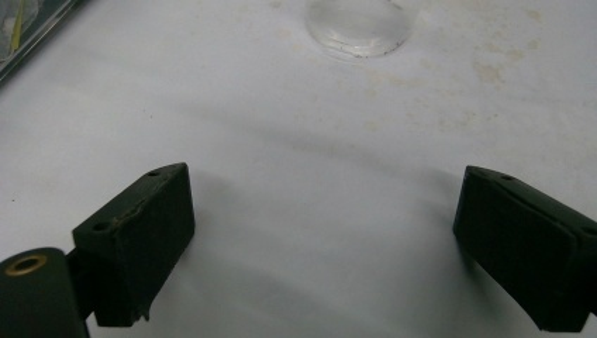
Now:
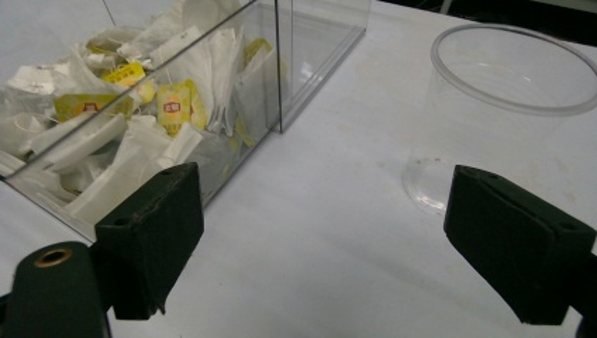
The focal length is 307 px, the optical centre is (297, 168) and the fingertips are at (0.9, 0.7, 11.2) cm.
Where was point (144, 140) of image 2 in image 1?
out of view
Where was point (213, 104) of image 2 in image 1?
out of view
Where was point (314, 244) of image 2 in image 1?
[174, 121]
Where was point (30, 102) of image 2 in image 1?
out of view
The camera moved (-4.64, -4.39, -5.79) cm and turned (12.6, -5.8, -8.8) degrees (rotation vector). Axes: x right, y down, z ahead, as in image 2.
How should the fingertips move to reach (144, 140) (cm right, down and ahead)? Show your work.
Match in image 1: out of view, so can't triangulate
Depth: about 16.1 cm
Right of the camera = (x - centre x) * depth / focal length = (144 - 297) * 16.1 / 307 = -8.0 cm
Down from the camera = (y - centre y) * depth / focal length = (140 - 168) * 16.1 / 307 = -1.5 cm
Offset = (right, down, depth) - fingertips = (-8.0, -1.5, 16.1) - (0.9, 0.7, 11.2) = (-8.9, -2.2, 4.9) cm
Is that point where the fingertips would close? no
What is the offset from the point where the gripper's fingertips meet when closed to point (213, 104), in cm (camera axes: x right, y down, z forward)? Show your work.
Match in image 1: out of view, so can't triangulate
Depth: about 17.9 cm
Right of the camera = (x - centre x) * depth / focal length = (213 - 297) * 17.9 / 307 = -4.9 cm
Down from the camera = (y - centre y) * depth / focal length = (104 - 168) * 17.9 / 307 = -3.7 cm
Offset = (right, down, depth) - fingertips = (-4.9, -3.7, 17.9) - (0.9, 0.7, 11.2) = (-5.8, -4.4, 6.7) cm
Is that point where the fingertips would close? no
